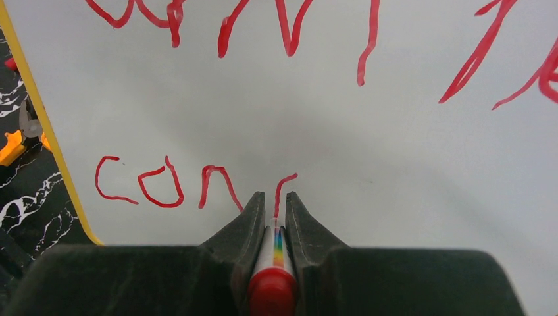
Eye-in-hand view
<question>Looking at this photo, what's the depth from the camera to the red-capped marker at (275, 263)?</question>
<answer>7.2 cm</answer>
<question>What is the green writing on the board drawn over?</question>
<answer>The writing is red, on a white surface.</answer>
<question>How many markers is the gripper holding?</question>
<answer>One.</answer>
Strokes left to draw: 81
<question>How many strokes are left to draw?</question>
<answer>There are 81 strokes left to draw.</answer>
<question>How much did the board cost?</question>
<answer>Can't tell from the photo.</answer>
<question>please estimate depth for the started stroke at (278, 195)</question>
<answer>17.1 cm</answer>
